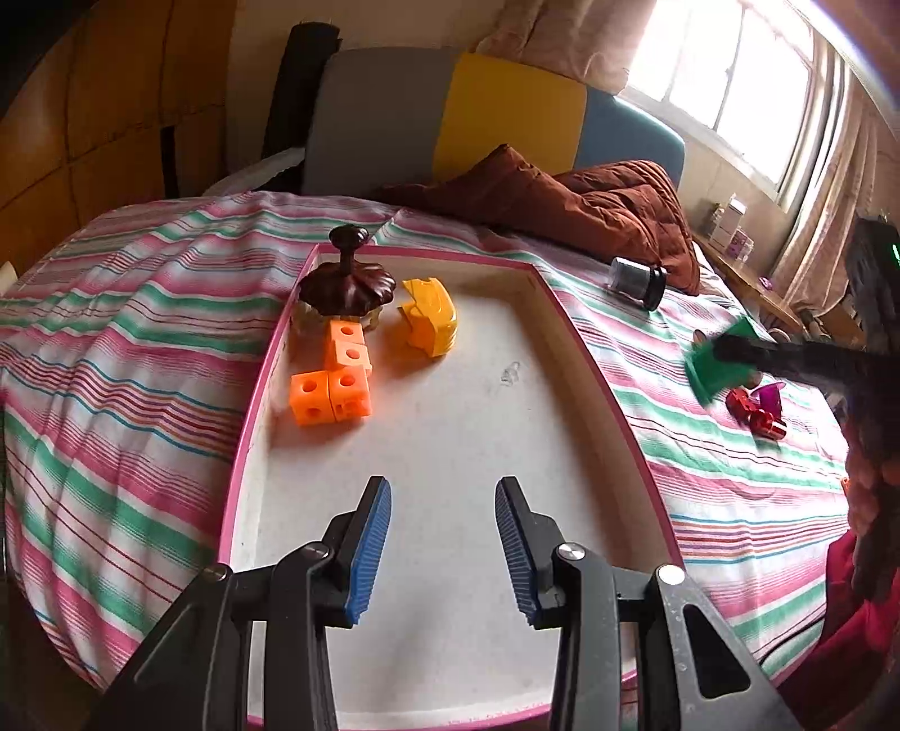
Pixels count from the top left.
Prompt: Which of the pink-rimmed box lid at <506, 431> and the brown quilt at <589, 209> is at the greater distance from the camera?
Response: The brown quilt

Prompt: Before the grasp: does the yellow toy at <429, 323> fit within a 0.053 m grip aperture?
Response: Yes

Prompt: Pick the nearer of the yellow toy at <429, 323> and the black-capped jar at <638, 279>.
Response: The yellow toy

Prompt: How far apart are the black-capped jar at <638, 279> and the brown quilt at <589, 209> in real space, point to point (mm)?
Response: About 122 mm

